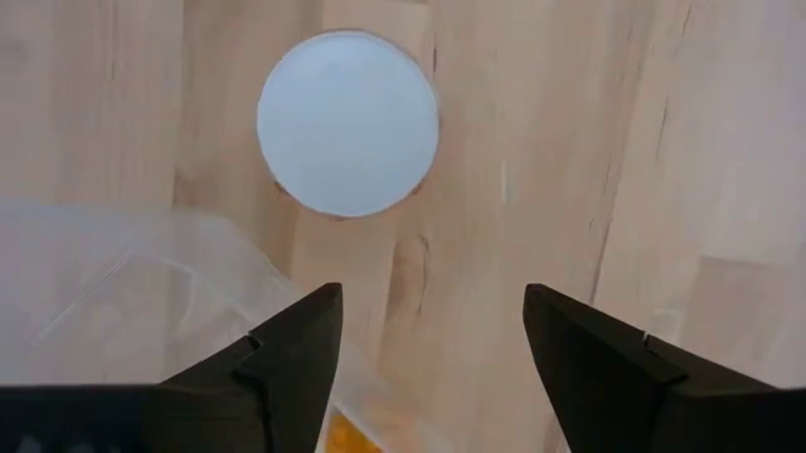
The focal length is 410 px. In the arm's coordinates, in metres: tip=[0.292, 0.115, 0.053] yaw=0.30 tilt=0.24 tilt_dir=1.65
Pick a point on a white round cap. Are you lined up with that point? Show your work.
White round cap: at (348, 111)
Where the gripper would land: (417, 254)
Gap right in the image: about -0.024 m
Gap up in the image: about 0.049 m
Image right, in the arm's axes = (cos(yaw), sin(yaw)) = (cos(0.30), sin(0.30)) = (0.955, 0.296)
Image up, in the arm's axes = (-sin(yaw), cos(yaw)) = (-0.296, 0.955)
Move = gap right * image right + gap up * image up = -0.024 * (0.955, 0.296) + 0.049 * (-0.296, 0.955) = (-0.037, 0.040) m
New position = tip + move = (0.292, 0.115) + (-0.037, 0.040) = (0.255, 0.155) m
Length of the move = sqrt((-0.037)^2 + 0.040^2) = 0.054 m
Lined up (within 0.02 m)? 0.054 >= 0.02, so no
